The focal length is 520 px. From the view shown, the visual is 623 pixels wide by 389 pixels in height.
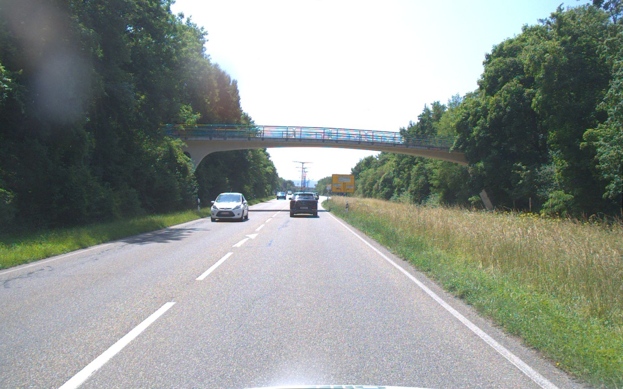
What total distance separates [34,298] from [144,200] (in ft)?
86.8

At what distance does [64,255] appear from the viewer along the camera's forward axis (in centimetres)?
1275

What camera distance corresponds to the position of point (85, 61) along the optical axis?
74.4 ft

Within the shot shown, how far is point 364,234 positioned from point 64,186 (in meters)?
11.9

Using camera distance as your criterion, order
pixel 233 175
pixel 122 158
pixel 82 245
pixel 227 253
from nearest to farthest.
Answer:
pixel 227 253 < pixel 82 245 < pixel 122 158 < pixel 233 175

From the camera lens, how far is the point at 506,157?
131ft

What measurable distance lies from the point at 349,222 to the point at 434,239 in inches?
404

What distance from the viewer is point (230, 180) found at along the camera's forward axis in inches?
2427

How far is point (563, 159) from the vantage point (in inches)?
1232

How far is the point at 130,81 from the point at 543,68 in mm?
24825

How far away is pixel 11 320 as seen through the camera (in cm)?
643

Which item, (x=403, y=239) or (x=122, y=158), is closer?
(x=403, y=239)

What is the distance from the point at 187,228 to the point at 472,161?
97.3 ft

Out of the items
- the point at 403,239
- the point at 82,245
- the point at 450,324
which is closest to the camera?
the point at 450,324

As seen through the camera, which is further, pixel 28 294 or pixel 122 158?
pixel 122 158

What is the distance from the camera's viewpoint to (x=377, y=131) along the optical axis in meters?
47.4

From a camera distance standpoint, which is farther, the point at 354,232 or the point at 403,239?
the point at 354,232

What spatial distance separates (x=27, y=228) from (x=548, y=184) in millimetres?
30897

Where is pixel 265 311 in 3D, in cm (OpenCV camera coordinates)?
(-68, 151, 691)

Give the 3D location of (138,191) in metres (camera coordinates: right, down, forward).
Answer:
(-10.84, 0.02, 31.82)

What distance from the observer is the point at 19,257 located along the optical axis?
36.7ft

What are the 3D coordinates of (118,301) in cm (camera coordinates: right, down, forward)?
(-274, 146, 725)

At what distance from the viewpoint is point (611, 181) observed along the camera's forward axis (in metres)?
27.8
